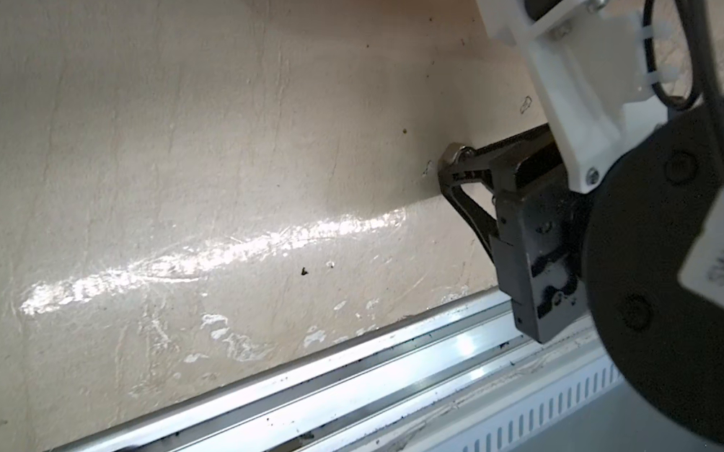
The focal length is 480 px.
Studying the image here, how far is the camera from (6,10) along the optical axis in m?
0.170

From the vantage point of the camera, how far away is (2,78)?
0.173 meters

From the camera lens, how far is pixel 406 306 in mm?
283

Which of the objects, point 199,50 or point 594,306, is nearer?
point 594,306

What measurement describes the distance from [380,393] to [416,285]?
2.53 inches

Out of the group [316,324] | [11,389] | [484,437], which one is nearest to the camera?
[11,389]

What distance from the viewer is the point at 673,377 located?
0.093 meters

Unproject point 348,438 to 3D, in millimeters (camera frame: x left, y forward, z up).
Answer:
(7, 283, -116)

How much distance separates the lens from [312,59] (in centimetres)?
22.2

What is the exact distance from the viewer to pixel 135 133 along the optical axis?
195mm

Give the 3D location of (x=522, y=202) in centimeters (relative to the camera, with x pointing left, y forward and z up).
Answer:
(-6.2, 18.4, 0.8)

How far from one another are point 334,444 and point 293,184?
14.4 centimetres

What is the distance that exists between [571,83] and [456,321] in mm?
167

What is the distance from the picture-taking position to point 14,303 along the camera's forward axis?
0.189 m

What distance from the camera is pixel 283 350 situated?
250mm

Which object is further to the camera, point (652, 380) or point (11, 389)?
point (11, 389)

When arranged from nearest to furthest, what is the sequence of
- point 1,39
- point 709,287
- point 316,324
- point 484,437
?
point 709,287, point 1,39, point 316,324, point 484,437

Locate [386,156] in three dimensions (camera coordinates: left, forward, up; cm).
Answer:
(-1.3, 25.3, 3.4)

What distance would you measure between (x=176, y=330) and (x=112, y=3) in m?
0.126

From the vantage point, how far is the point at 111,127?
0.191m

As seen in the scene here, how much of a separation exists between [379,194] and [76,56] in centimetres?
14.1

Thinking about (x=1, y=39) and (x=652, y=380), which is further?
(x=1, y=39)

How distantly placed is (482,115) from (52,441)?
0.253 meters
